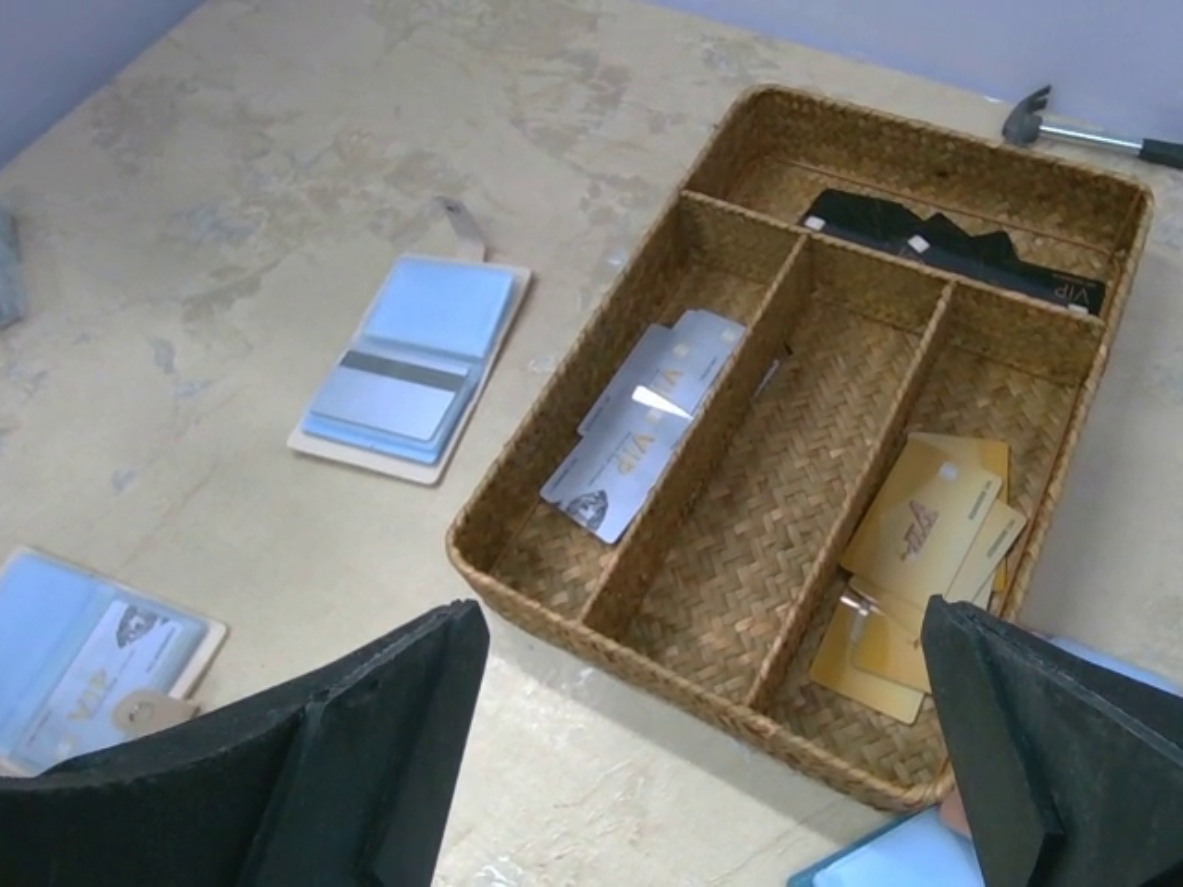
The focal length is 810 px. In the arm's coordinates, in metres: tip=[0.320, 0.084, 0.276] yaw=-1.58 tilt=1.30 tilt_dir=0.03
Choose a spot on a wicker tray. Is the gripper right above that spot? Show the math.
Wicker tray: at (692, 605)
Spot straight below the gripper: (775, 831)
Gap right in the image ≈ -0.037 m
Gap up in the image ≈ 0.107 m
Image right, in the arm's axes = (cos(yaw), sin(yaw)) = (cos(-1.58), sin(-1.58)) = (-0.009, -1.000)
Image up, in the arm's axes = (-sin(yaw), cos(yaw)) = (1.000, -0.009)
Move = gap right · image right + gap up · image up = -0.037 · (-0.009, -1.000) + 0.107 · (1.000, -0.009) = (0.107, 0.036) m
Goal = tip + move = (0.320, 0.084) + (0.107, 0.036) = (0.427, 0.120) m
Distance to move = √(0.107² + 0.036²) = 0.113 m
Lined up (within 0.02 m)? 0.113 ≥ 0.02, so no
